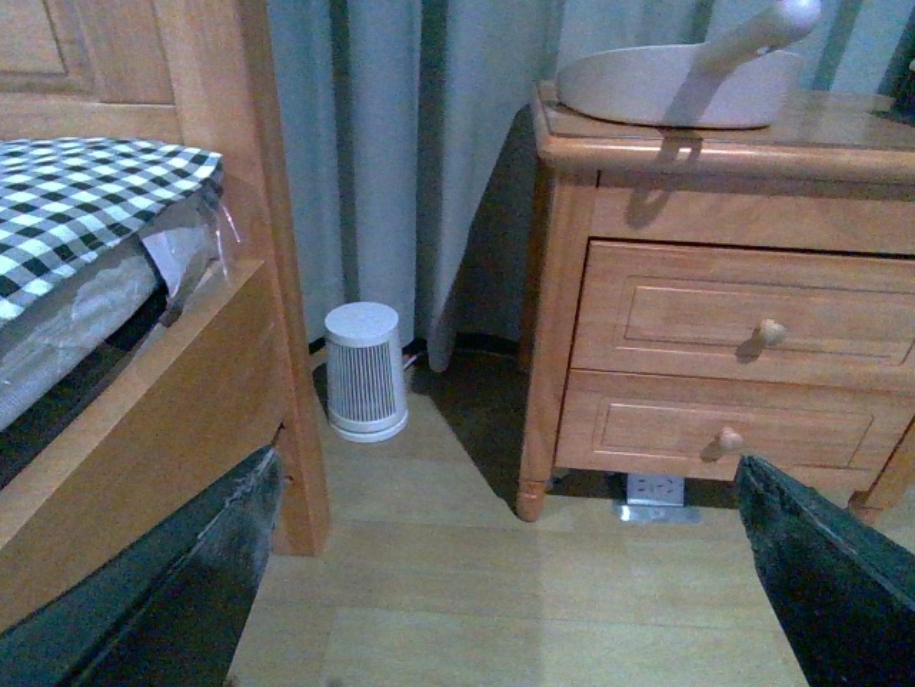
- What's the small white slatted fan at 366,392's width in millimeters? Just the number.
= 115
- Please, the length of the small white slatted fan at 366,392 in millimeters? Just the number.
= 223
- Given the small white slatted fan at 366,392 and the checkered cloth at 75,193, return the one closer to the camera.
= checkered cloth
